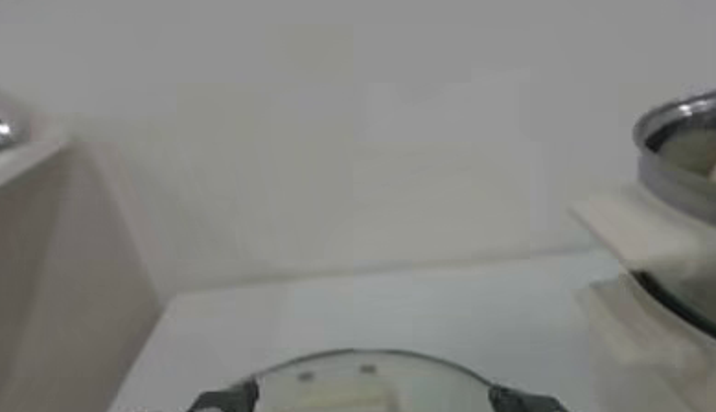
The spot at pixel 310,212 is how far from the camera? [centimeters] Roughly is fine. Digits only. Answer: 68
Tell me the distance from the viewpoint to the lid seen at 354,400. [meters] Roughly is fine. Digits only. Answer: 0.40
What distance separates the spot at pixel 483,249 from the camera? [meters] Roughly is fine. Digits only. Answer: 0.69
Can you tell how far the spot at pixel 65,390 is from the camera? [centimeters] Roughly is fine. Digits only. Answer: 76
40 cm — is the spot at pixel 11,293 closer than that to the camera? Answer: No.
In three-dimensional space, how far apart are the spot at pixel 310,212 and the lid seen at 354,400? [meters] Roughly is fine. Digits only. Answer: 0.30
